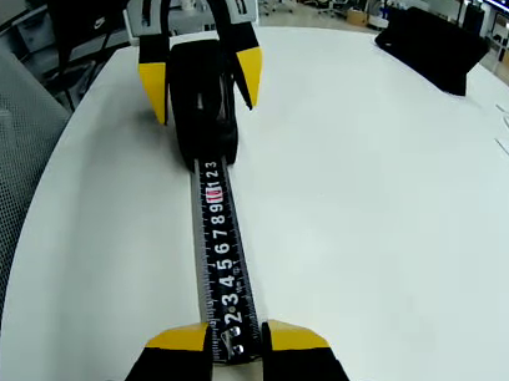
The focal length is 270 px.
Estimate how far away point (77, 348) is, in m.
0.117
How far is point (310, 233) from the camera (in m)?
0.161
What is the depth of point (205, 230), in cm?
15.3
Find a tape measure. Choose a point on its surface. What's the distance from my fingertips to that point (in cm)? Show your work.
Where the fingertips would meet: at (237, 320), depth ≈ 12.5 cm
Tape measure: at (232, 318), depth ≈ 12.0 cm
Forward = object depth - fingertip depth = 12.0 - 12.5 = -0.5 cm
Right of the fingertips ≈ -0.3 cm
Down from the fingertips ≈ -0.4 cm
Straight-line distance = sqrt(forward^2 + right^2 + down^2) = sqrt((-0.5)^2 + (-0.3)^2 + (-0.4)^2) = 0.7 cm
